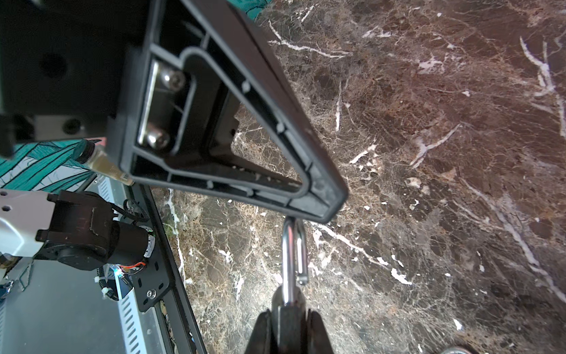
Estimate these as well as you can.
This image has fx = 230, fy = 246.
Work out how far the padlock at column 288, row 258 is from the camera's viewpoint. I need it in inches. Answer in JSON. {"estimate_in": 3.2}
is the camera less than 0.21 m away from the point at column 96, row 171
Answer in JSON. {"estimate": false}
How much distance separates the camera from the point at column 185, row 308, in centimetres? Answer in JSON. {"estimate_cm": 32.9}
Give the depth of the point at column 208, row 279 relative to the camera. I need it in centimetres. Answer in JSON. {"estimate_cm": 33.2}
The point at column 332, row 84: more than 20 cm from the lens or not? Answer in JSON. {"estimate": true}
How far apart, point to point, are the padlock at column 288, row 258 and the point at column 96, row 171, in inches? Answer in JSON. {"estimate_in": 20.4}
